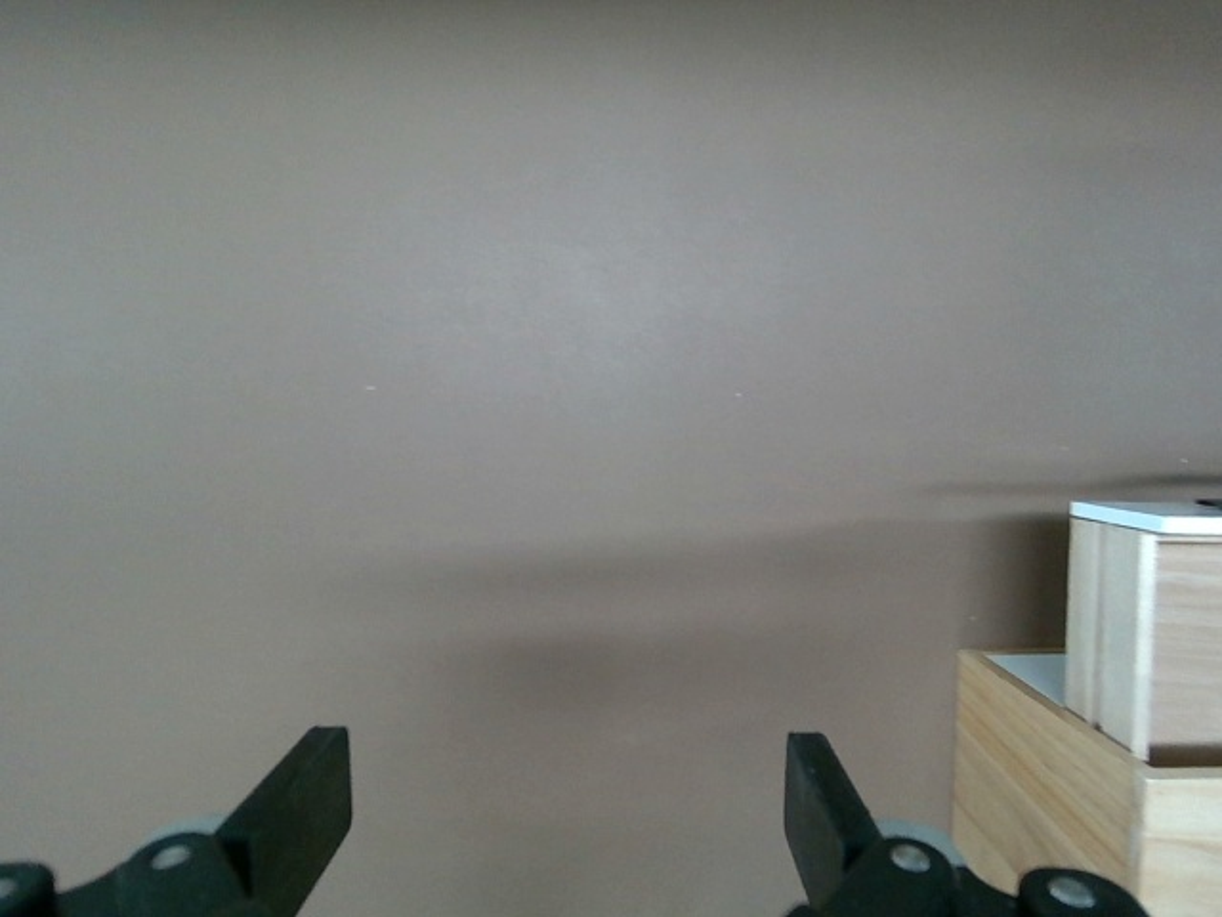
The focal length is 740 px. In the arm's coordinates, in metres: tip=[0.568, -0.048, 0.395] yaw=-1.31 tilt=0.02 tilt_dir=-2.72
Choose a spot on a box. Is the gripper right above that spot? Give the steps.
Box: pixel (1142, 631)
Spot straight below the gripper: (602, 490)
Error right in the image ≈ 0.302 m
Error up in the image ≈ -0.061 m
Image right, in the arm's axes = (cos(yaw), sin(yaw)) = (cos(-1.31), sin(-1.31)) = (0.258, -0.966)
Image up, in the arm's axes = (-sin(yaw), cos(yaw)) = (0.966, 0.258)
Move = error right × image right + error up × image up = 0.302 × (0.258, -0.966) + (-0.061) × (0.966, 0.258) = (0.019, -0.307) m
Goal = tip + move = (0.568, -0.048) + (0.019, -0.307) = (0.587, -0.355) m
Length of the move = √(0.019² + (-0.307)²) = 0.308 m
Lined up (within 0.02 m)? 0.308 ≥ 0.02, so no
